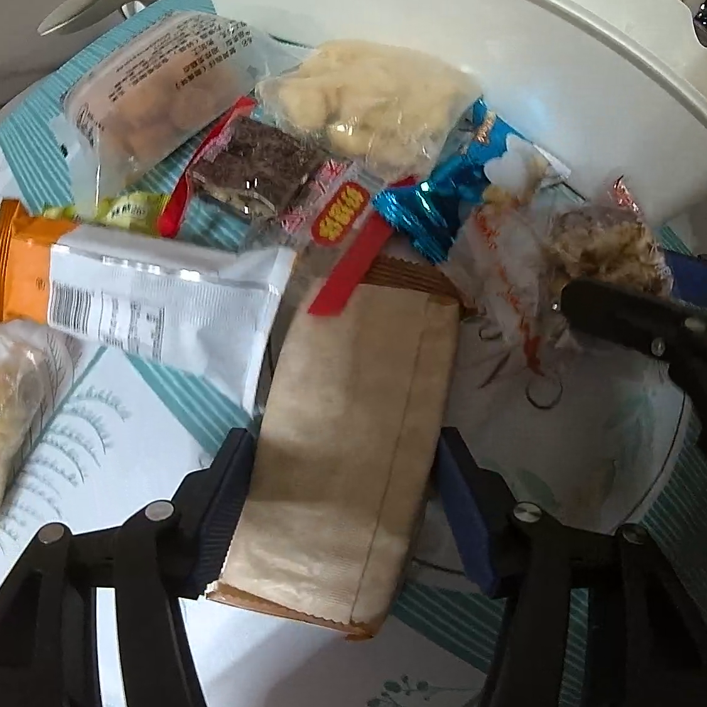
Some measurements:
> the tan pack at pixel (353,449) broader than 8 cm
True or false?
false
